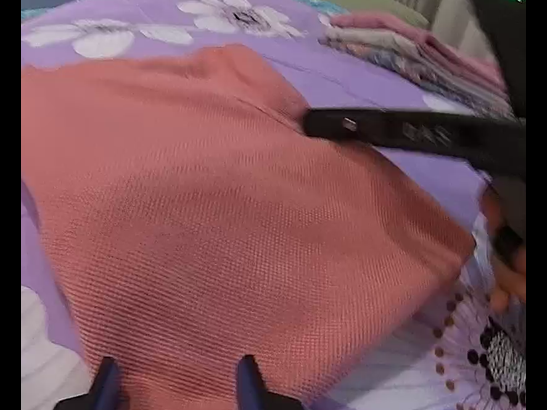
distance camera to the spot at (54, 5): 0.737 m
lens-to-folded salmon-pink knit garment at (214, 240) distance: 0.144 m
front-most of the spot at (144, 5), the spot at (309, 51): the spot at (309, 51)
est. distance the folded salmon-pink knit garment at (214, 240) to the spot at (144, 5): 0.625 m
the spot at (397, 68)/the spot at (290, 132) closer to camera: the spot at (290, 132)
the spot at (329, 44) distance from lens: 0.616 m
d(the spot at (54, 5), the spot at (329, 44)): 0.660 m
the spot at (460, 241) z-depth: 0.189 m
